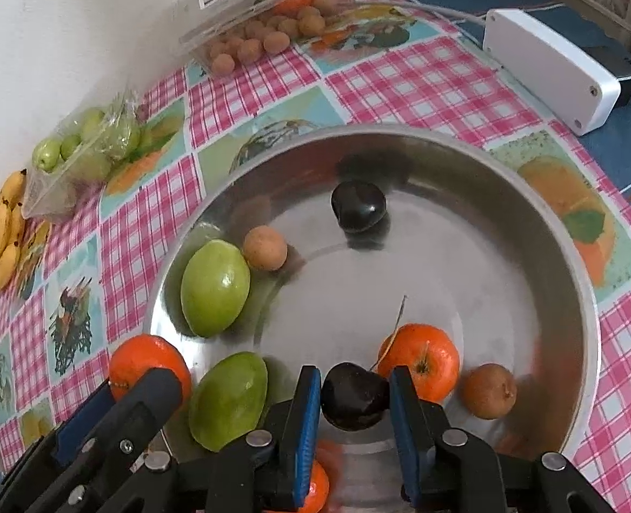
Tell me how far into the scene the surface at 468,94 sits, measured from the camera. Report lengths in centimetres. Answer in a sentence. That's 20.7 cm.
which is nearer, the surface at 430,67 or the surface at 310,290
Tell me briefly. The surface at 310,290, it seems.
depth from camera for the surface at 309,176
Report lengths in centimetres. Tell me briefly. Looks like 20.0 cm.
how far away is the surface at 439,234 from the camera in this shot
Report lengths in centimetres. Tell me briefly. Estimated at 17.4 cm.
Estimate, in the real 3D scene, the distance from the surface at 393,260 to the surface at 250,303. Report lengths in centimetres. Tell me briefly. roughly 8.8 cm
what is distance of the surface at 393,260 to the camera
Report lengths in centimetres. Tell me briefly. 17.9 cm, roughly.
